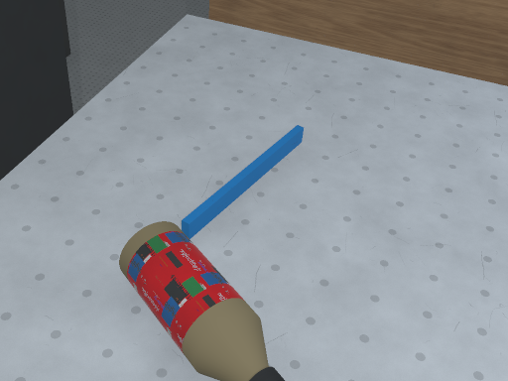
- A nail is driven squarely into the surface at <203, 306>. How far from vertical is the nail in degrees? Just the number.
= 18
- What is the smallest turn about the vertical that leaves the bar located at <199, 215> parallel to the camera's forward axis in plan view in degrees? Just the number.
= 31
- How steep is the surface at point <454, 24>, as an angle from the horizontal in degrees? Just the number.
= 90
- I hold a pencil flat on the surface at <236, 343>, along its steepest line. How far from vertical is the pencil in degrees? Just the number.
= 59
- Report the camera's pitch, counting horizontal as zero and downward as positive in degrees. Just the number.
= 40
